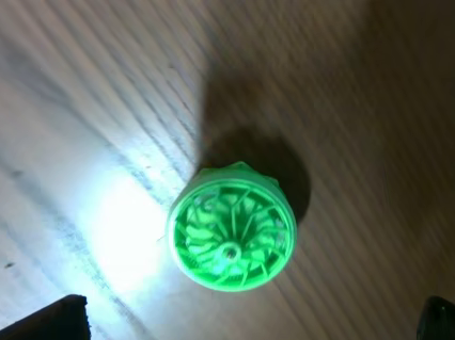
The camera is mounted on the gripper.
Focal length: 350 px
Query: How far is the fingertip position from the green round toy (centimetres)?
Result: 4.4 centimeters.
